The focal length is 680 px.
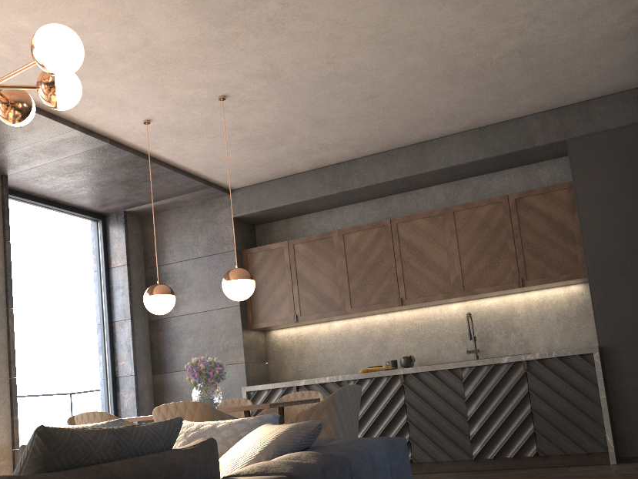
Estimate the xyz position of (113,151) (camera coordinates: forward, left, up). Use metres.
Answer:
(5.86, 1.74, 0.74)

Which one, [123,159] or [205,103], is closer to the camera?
[205,103]

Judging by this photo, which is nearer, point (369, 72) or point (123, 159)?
point (369, 72)

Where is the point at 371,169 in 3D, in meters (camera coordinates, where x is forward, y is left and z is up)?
(6.72, -0.51, 0.67)

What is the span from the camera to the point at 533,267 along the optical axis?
239 inches

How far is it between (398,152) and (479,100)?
1.09 m

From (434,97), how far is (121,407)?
448cm

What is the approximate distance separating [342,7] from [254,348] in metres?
4.00

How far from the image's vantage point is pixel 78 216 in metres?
7.29

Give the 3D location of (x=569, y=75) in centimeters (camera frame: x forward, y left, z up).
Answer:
(548, -197, 127)

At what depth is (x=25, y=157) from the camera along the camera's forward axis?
579cm

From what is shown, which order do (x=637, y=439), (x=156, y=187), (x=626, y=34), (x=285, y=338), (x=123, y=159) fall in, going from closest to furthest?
(x=626, y=34) → (x=637, y=439) → (x=123, y=159) → (x=156, y=187) → (x=285, y=338)

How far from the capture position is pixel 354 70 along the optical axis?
5004 millimetres

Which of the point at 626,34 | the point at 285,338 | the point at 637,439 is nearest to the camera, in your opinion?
the point at 626,34

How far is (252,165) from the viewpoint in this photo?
21.9 ft

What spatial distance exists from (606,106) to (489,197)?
1313mm

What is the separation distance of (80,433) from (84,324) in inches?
226

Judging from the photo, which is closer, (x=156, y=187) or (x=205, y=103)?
(x=205, y=103)

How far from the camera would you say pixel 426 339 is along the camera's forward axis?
6.70 meters

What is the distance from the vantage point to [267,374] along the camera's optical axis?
24.1 feet

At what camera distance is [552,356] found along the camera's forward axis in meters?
5.62

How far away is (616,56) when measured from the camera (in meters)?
5.23

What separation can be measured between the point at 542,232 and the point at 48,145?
14.0ft
